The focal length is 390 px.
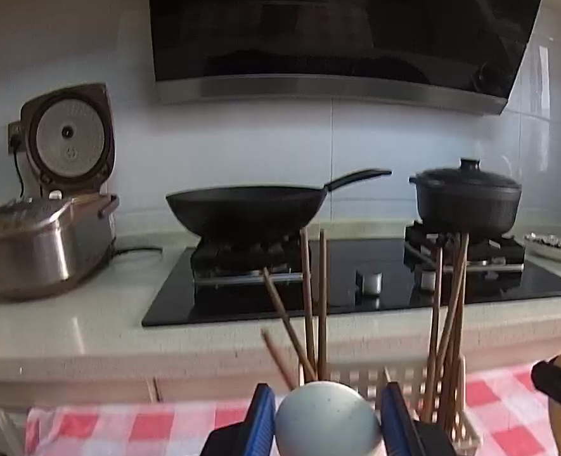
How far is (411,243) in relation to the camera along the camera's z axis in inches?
33.78

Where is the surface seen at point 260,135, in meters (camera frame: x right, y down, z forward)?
(-0.055, -0.241, 1.000)

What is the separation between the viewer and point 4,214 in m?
0.622

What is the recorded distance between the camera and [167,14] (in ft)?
2.430

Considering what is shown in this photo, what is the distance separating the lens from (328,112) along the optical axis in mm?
1001

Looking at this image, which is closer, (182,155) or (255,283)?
(255,283)

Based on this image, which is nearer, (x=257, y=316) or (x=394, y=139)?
(x=257, y=316)

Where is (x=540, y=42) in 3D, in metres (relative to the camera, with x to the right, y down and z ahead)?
(0.815, -0.667, 0.988)

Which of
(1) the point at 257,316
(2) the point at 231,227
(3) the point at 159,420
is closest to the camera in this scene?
(3) the point at 159,420

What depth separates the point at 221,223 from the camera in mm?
651

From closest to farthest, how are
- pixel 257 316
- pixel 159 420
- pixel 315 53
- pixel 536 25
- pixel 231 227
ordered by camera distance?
1. pixel 159 420
2. pixel 257 316
3. pixel 231 227
4. pixel 315 53
5. pixel 536 25

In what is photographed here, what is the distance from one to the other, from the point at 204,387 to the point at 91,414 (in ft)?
0.570

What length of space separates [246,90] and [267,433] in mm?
878

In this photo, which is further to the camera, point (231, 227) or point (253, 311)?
point (231, 227)

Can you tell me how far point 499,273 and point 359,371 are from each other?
0.533m

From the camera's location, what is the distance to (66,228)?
0.672 metres

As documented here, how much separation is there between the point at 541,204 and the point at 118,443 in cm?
133.5

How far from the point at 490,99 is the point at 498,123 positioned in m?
0.162

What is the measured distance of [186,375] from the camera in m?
0.460

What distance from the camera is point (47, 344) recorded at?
47.8 cm

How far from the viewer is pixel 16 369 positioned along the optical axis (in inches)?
17.36

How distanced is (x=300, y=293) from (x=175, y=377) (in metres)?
0.244

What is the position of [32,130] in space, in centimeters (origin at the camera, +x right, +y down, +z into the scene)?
(-62.9, -27.2, 82.9)
